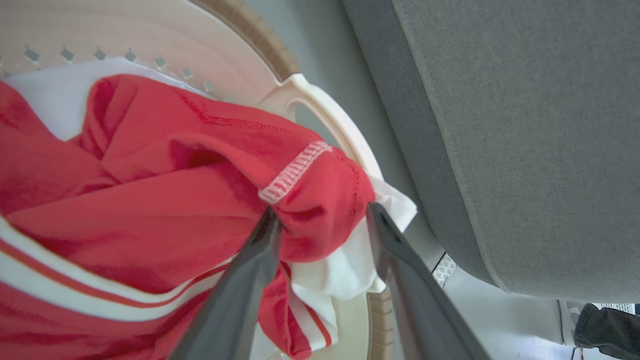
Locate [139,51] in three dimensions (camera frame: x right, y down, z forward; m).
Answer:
(-0.090, -0.069, 0.117)

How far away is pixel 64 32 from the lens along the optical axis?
9.5cm

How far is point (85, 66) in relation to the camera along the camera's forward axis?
0.114 m

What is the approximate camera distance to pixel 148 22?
10.5 centimetres

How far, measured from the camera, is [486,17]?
0.203 m

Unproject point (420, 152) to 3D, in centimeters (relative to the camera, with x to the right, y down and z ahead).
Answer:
(12.0, -4.6, 29.6)

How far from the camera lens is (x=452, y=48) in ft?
0.750

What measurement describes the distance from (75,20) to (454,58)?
0.273 m

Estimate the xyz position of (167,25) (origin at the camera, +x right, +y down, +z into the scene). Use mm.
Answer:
(-70, -75, 108)

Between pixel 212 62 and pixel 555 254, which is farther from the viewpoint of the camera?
pixel 555 254

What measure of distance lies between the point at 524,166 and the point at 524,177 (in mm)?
11

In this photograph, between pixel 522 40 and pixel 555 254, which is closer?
pixel 522 40

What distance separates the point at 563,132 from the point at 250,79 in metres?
0.255

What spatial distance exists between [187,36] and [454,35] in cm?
22.9

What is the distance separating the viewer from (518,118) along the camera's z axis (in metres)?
0.217

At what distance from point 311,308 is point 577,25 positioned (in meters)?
0.280

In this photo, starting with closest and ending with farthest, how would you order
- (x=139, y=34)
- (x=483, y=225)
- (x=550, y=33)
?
1. (x=139, y=34)
2. (x=550, y=33)
3. (x=483, y=225)

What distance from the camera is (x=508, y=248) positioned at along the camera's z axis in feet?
0.873

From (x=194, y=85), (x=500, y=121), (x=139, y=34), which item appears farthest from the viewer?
(x=500, y=121)

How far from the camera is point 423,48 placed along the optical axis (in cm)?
24.5

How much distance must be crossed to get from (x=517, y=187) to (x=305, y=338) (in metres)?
0.244

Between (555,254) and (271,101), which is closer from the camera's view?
(271,101)

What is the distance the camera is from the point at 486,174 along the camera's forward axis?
253 millimetres
